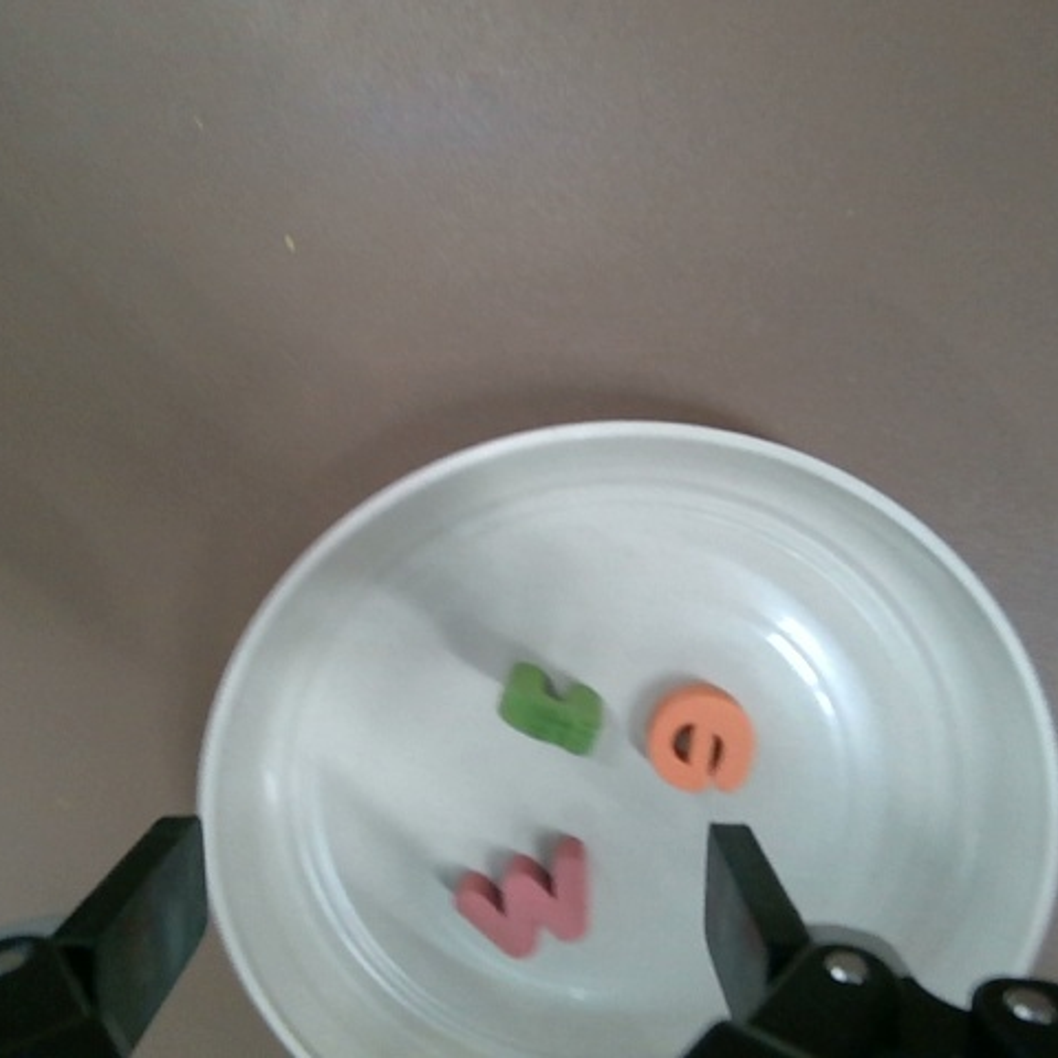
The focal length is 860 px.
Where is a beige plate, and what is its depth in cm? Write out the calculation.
Pixel: (320, 620)
Edge pixels: (206, 740), (1054, 740)
Apparent size = 1054 - 206 = 848 px
Real size: about 19.0 cm
Distance = focal length * real size / apparent size = 860 * 19.0 / 848 = 19.3 cm
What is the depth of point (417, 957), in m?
0.226
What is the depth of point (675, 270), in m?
0.197
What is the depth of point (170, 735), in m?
0.225
